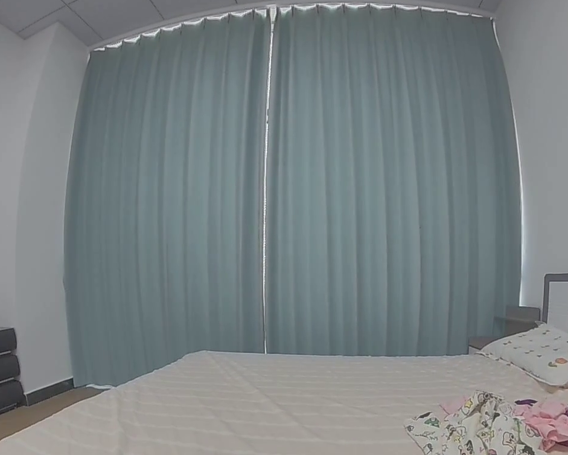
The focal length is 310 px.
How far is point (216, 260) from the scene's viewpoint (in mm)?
2020

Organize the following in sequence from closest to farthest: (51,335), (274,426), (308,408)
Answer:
(274,426) < (308,408) < (51,335)

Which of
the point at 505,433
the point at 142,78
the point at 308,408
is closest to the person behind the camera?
the point at 505,433

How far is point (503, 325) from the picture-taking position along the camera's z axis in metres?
1.665

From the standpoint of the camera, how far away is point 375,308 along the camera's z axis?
181.7 cm

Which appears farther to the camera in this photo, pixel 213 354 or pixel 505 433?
pixel 213 354

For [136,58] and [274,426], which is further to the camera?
[136,58]

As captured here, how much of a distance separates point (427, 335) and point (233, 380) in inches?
50.56

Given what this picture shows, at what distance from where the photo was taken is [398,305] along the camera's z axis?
180.1 centimetres

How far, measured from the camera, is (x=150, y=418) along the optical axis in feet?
2.314

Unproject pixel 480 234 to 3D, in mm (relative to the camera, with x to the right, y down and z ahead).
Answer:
(1244, -17, 1810)

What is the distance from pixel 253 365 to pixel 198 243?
101.3 centimetres

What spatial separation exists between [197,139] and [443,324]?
2033 mm

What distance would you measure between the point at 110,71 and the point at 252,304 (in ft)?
7.454

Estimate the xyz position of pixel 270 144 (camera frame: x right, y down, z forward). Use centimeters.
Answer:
(-8.8, -53.9, 209.5)

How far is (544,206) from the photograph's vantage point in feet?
4.995

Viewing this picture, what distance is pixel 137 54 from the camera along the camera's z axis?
243.3 cm

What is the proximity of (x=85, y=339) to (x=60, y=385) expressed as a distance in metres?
0.406

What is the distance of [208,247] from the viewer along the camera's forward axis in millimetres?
2045

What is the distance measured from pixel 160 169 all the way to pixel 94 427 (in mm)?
1845

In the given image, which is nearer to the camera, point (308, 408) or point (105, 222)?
point (308, 408)

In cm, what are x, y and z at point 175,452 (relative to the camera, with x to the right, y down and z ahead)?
(-24.5, 45.7, 53.3)

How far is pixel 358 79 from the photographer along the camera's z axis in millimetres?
2107
